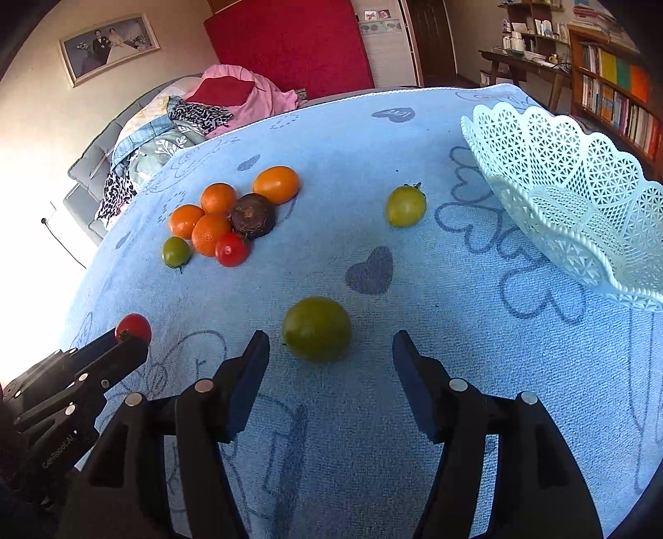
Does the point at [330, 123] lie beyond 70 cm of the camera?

No.

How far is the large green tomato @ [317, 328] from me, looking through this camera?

Around 12 cm.

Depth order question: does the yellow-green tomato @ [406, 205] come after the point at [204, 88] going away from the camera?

No.

